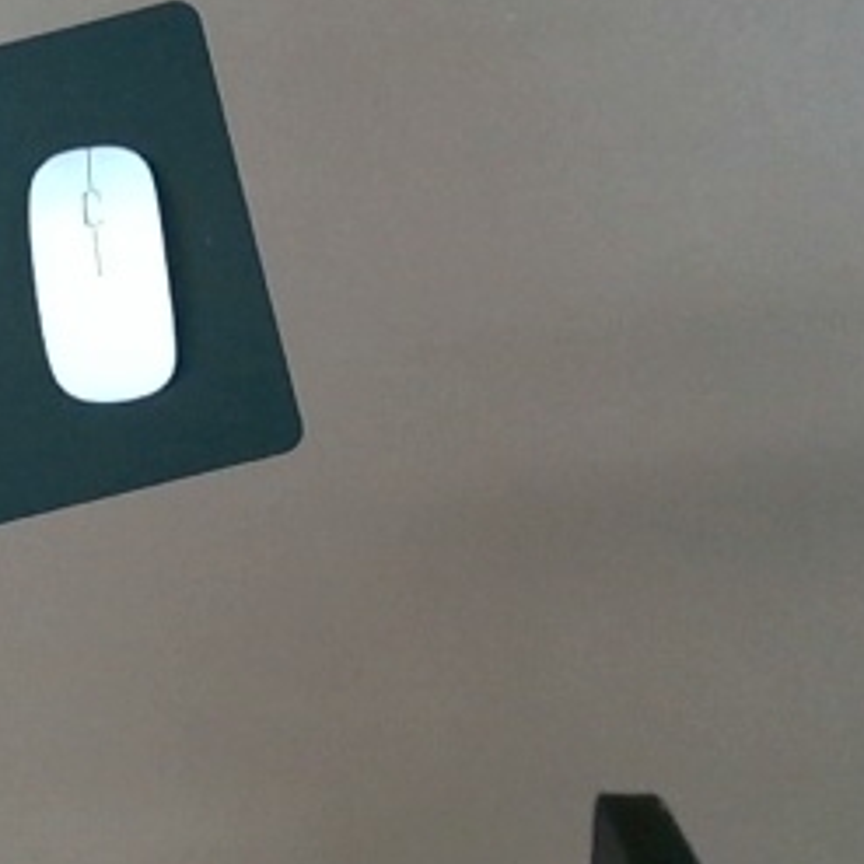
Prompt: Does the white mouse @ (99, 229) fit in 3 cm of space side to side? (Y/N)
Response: N

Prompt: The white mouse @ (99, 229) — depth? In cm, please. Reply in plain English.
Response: The depth is 59.4 cm.

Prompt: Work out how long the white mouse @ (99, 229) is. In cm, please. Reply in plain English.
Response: Around 11.3 cm long.

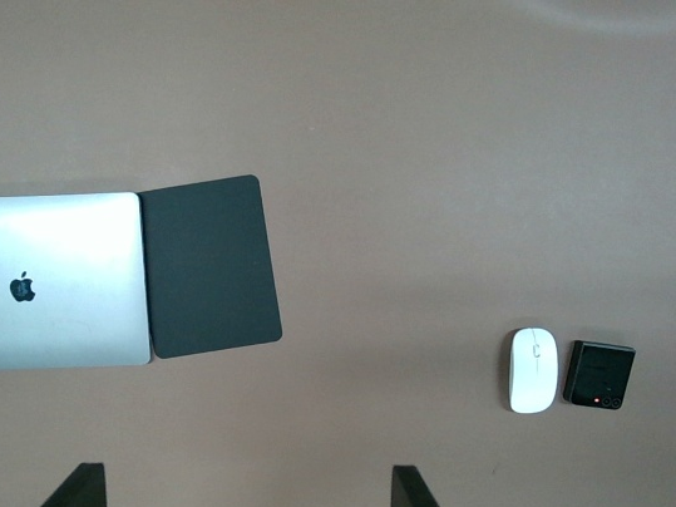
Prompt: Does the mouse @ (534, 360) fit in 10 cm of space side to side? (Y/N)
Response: Y

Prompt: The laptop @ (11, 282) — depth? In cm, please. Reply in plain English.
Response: The depth is 58.7 cm.

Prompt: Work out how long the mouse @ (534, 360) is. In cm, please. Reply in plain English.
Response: Around 11.0 cm long.

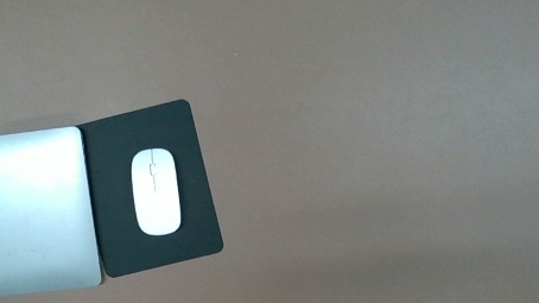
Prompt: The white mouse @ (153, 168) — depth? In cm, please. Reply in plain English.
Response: The depth is 59.6 cm.

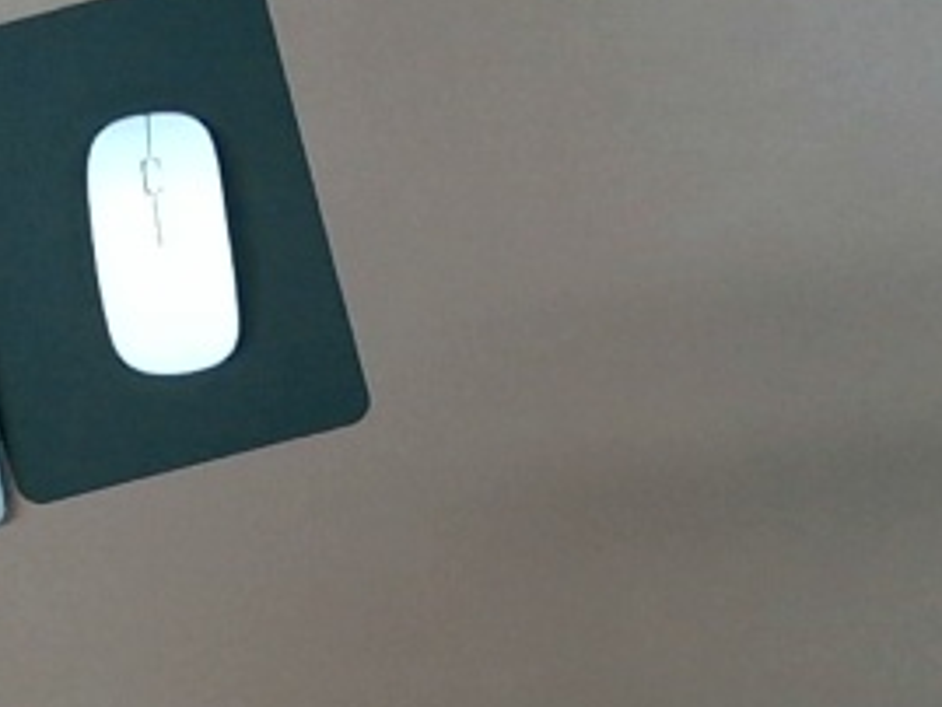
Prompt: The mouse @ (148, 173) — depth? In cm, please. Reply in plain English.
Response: The depth is 58.1 cm.

